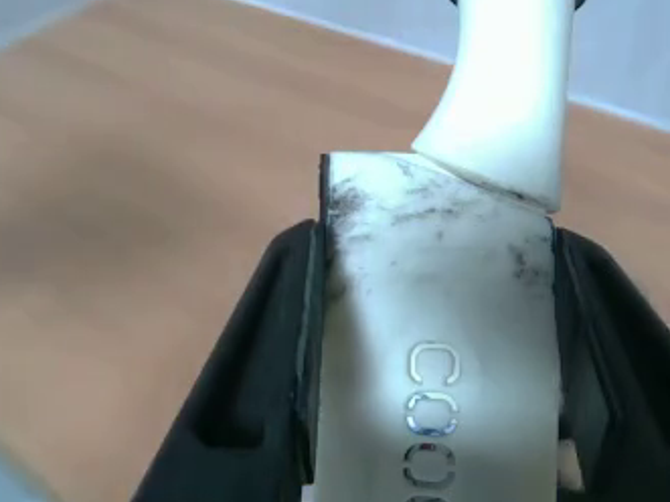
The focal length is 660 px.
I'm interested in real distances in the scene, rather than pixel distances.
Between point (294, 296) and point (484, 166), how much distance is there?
0.04 metres

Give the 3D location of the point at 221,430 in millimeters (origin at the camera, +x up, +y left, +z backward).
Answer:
(-23, 14, -86)

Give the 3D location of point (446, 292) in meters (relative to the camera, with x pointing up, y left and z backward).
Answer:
(-0.007, -0.019, -0.116)

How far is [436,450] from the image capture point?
11.2cm

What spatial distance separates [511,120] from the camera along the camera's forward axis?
11.8 cm

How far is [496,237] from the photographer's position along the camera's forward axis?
0.12 metres

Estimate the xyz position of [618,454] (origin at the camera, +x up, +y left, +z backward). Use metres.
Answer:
(-0.027, -0.037, -0.085)

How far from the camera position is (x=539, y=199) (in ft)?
0.39

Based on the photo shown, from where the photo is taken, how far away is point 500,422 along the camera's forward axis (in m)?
0.11

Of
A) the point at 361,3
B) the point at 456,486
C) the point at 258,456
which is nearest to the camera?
the point at 258,456

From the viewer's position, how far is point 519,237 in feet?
0.38

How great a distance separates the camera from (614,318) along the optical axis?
0.324ft

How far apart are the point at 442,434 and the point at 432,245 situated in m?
0.03

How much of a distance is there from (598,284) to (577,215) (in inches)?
19.50

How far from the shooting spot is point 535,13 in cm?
12.0

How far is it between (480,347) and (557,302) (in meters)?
0.02

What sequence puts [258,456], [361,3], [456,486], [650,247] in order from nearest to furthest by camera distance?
1. [258,456]
2. [456,486]
3. [650,247]
4. [361,3]

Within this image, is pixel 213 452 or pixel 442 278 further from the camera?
pixel 442 278

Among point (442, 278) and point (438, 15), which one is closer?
point (442, 278)

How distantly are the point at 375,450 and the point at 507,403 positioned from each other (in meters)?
0.02

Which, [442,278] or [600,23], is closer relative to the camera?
[442,278]

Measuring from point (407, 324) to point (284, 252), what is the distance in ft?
0.08

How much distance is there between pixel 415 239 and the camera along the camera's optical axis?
0.12 metres
